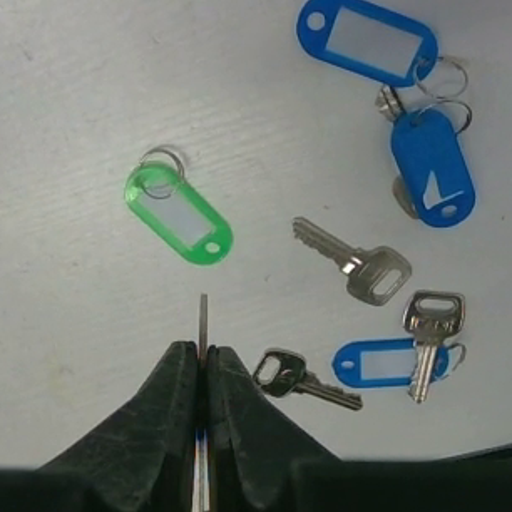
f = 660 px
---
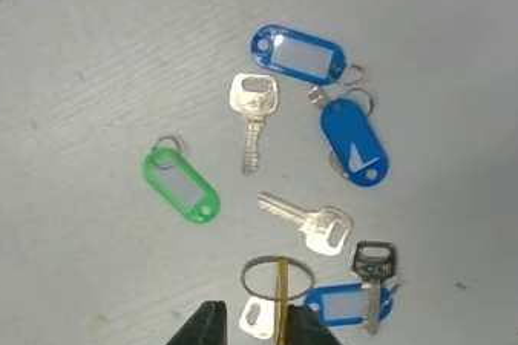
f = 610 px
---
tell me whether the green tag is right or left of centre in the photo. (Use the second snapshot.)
left
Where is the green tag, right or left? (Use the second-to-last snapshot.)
left
